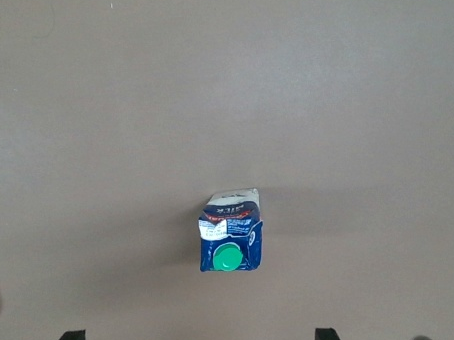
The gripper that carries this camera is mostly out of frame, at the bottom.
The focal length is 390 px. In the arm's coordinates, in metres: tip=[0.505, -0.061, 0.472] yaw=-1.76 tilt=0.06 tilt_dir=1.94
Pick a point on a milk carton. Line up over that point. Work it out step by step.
Milk carton: at (231, 231)
Spot straight below the gripper: (232, 188)
Error right in the picture ≈ 0.005 m
Error up in the picture ≈ -0.024 m
Picture right, in the arm's axes = (cos(yaw), sin(yaw)) = (cos(-1.76), sin(-1.76)) = (-0.188, -0.982)
Picture up, in the arm's axes = (-sin(yaw), cos(yaw)) = (0.982, -0.188)
Move = error right · picture right + error up · picture up = 0.005 · (-0.188, -0.982) + (-0.024) · (0.982, -0.188) = (-0.025, 0.000) m
Target = tip + move = (0.505, -0.061) + (-0.025, 0.000) = (0.480, -0.061) m
Distance to move = √((-0.025)² + 0.000²) = 0.025 m
Lined up to begin with (within 0.02 m)? 0.025 ≥ 0.02, so no
